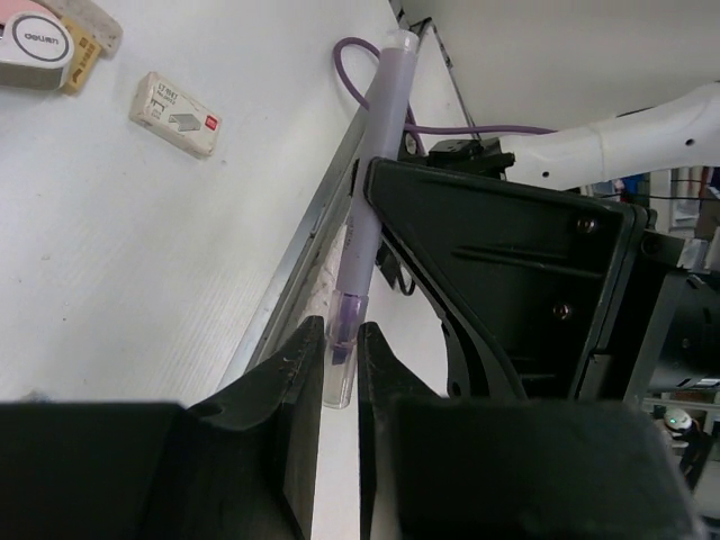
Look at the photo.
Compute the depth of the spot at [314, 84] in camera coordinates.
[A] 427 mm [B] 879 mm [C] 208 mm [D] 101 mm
[A] 427 mm
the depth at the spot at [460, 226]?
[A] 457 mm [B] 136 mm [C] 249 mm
[B] 136 mm
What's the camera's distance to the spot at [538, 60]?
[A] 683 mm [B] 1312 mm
[A] 683 mm
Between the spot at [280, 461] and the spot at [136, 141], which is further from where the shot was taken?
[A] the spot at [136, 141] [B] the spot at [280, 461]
[A] the spot at [136, 141]
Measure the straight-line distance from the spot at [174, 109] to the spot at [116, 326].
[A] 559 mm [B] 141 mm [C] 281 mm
[B] 141 mm
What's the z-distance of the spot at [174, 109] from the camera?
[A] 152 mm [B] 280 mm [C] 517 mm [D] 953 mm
[B] 280 mm
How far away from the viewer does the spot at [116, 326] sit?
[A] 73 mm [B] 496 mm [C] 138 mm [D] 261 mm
[D] 261 mm
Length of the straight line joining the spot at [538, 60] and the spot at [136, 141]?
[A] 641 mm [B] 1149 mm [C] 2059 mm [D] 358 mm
[A] 641 mm
